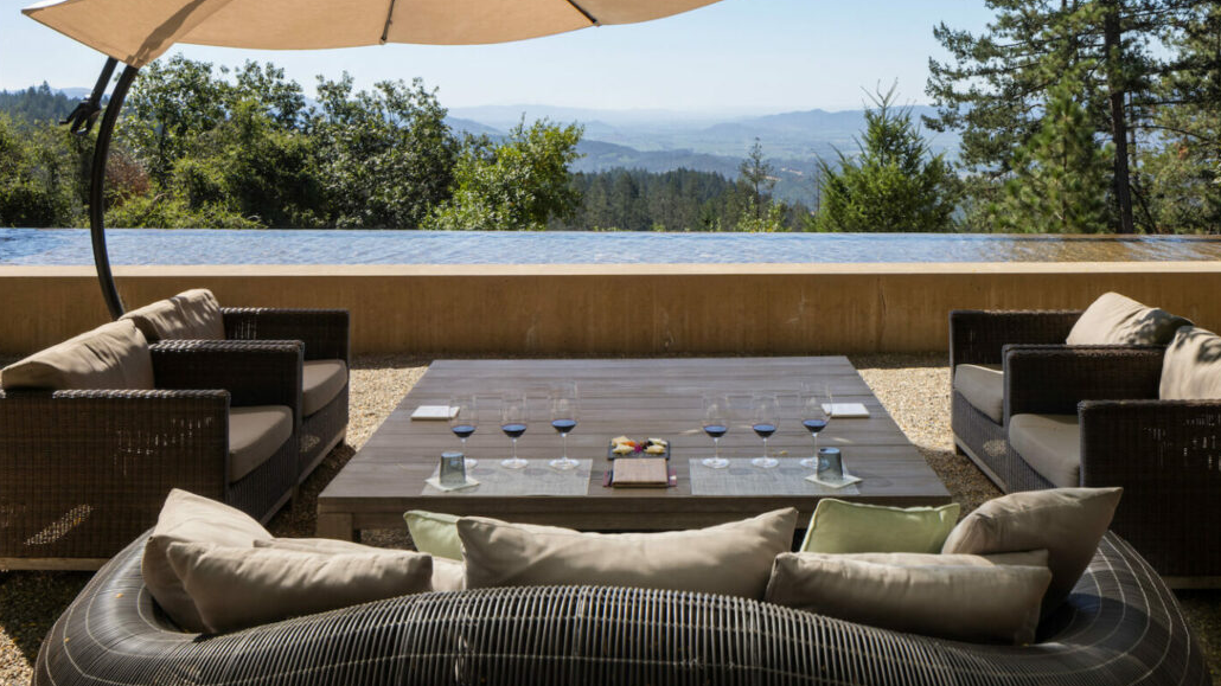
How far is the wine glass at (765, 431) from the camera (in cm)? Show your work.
Endpoints: (764, 394), (765, 467)
Physical size ≈ 23.9 cm
Size in the image = sqrt((765 - 764)^2 + (467 - 394)^2) = 73 px
Focal length ≈ 1130 px
Distance from the camera = focal length * physical size / size in the image = 1130 * 23.9 / 73 = 370.0 cm
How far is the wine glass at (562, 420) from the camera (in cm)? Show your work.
Endpoints: (563, 383), (564, 469)
Physical size ≈ 28.8 cm
Size in the image = sqrt((564 - 563)^2 + (469 - 383)^2) = 86 px
Distance from the camera = focal length * physical size / size in the image = 1130 * 28.8 / 86 = 378.4 cm
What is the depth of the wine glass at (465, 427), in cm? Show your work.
Endpoints: (472, 393), (467, 468)
Physical size ≈ 25.1 cm
Size in the image = sqrt((472 - 467)^2 + (468 - 393)^2) = 75 px
Distance from the camera = focal length * physical size / size in the image = 1130 * 25.1 / 75 = 378.2 cm
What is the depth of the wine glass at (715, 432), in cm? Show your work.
Endpoints: (714, 397), (715, 468)
Physical size ≈ 22.6 cm
Size in the image = sqrt((715 - 714)^2 + (468 - 397)^2) = 71 px
Distance from the camera = focal length * physical size / size in the image = 1130 * 22.6 / 71 = 359.7 cm
